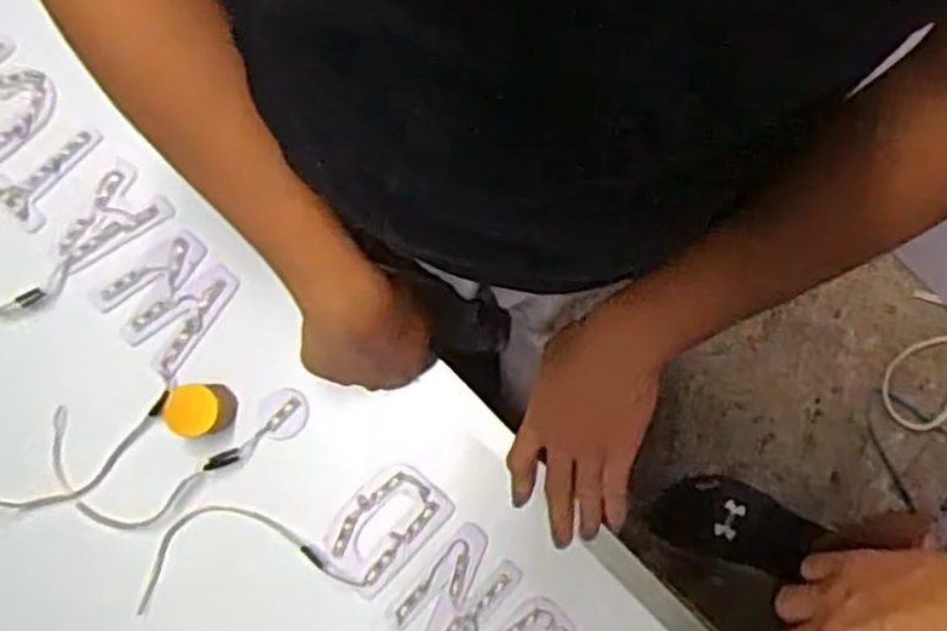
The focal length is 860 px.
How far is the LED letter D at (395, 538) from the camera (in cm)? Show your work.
Edges: (429, 480), (333, 578)
Actual size ~ 9.1 cm
Size in the image = sqrt((429 - 333)**2 + (578 - 480)**2) = 137 px
Depth = focal length * actual size / size in the image = 860 * 9.1 / 137 = 57.1 cm
